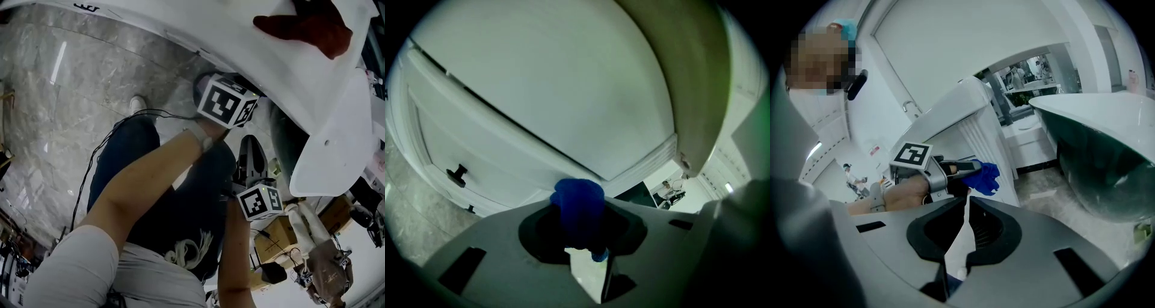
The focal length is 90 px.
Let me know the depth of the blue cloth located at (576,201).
6.3 centimetres.

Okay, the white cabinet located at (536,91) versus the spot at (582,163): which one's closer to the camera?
The white cabinet located at (536,91).

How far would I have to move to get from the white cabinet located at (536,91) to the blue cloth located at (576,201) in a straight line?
7.5 centimetres.

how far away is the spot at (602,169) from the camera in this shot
8.1 centimetres.

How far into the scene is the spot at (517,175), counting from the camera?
7.1 centimetres.

